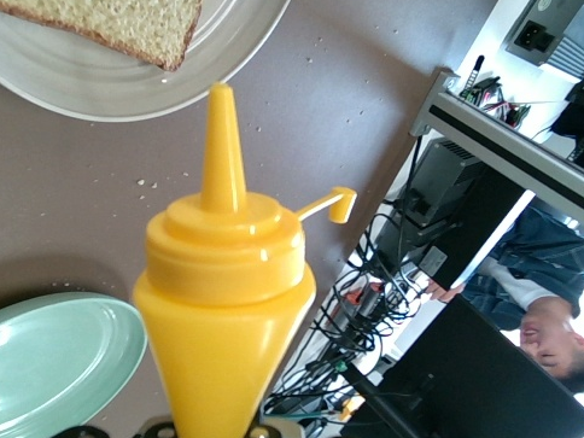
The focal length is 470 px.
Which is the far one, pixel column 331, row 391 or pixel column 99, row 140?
pixel column 331, row 391
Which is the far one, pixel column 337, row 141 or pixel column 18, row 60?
pixel column 337, row 141
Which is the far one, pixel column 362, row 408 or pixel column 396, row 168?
pixel column 362, row 408
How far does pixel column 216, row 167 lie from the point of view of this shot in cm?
roughly 9.8 cm
